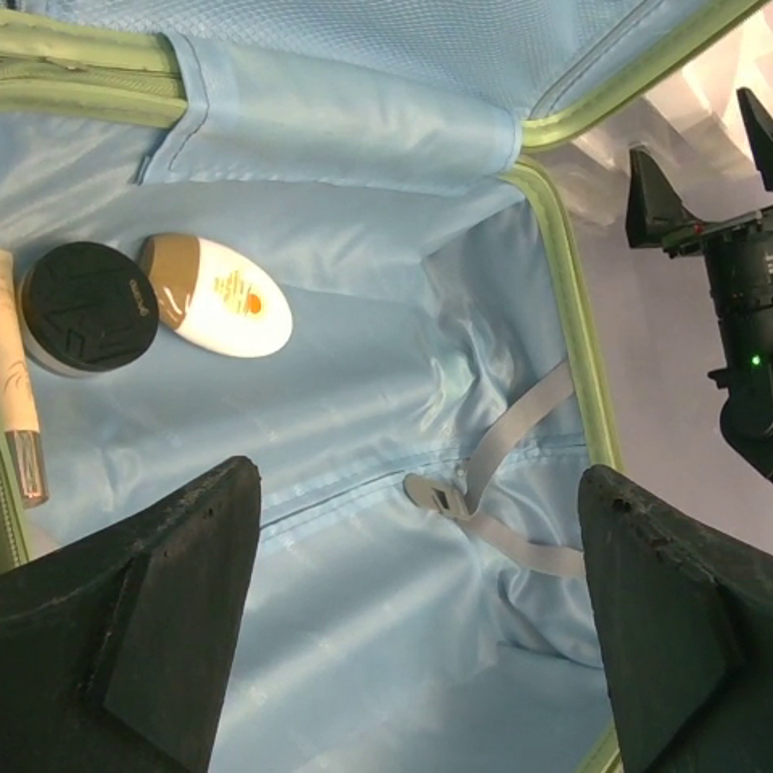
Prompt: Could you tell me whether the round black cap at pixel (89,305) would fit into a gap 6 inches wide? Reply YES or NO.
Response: YES

